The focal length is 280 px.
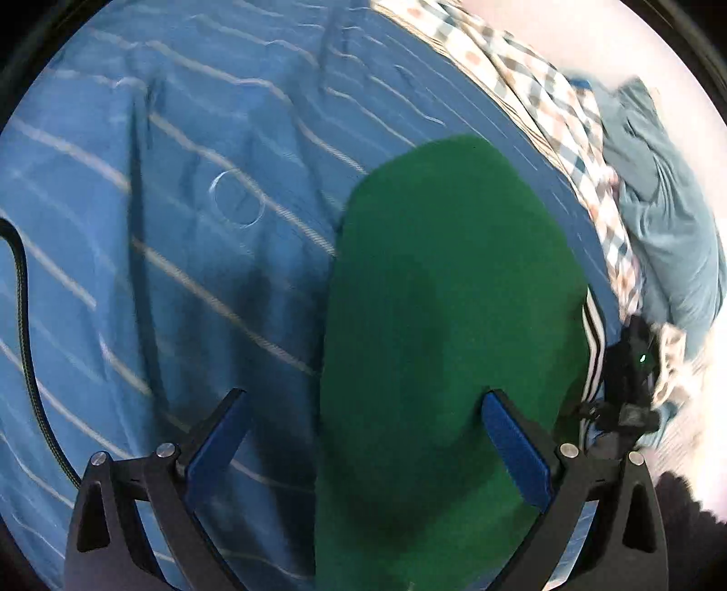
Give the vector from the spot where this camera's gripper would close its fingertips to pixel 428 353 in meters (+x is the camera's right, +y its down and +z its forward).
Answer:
(0.034, -0.010, 0.012)

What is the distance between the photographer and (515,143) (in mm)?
326

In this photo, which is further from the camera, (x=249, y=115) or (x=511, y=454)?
(x=249, y=115)

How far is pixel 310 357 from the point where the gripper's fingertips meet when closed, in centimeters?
4.3

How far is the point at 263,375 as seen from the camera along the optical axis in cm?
14.5

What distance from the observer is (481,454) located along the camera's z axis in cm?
12.6

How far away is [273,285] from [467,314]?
0.112 meters

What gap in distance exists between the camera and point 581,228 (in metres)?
0.388

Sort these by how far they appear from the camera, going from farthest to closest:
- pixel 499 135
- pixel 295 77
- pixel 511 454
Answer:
pixel 499 135
pixel 295 77
pixel 511 454

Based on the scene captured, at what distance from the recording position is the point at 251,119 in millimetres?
151

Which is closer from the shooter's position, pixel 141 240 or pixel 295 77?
pixel 141 240

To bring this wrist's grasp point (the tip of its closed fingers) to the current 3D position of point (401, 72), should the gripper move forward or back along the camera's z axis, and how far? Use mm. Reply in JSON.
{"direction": "forward", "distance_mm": 101}

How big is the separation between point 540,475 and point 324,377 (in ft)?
0.407

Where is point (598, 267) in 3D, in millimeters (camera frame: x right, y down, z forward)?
(478, -81, 412)

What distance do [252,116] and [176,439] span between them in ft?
0.705

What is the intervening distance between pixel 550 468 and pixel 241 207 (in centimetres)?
19.1

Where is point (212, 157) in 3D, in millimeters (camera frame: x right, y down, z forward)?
(-98, -96, 139)

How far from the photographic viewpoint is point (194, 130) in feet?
0.437

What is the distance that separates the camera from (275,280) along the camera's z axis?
0.154 metres

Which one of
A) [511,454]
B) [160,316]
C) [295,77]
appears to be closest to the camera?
[511,454]

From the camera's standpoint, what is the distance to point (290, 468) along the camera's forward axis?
0.467 feet

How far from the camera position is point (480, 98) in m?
0.304

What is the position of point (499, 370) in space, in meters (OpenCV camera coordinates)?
(0.078, 0.037, 0.144)

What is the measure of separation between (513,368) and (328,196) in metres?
0.161

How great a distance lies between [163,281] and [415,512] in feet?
0.613

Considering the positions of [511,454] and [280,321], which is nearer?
[511,454]

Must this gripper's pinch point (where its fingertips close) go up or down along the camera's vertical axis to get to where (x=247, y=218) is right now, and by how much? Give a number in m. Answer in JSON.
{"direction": "up", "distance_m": 0.087}
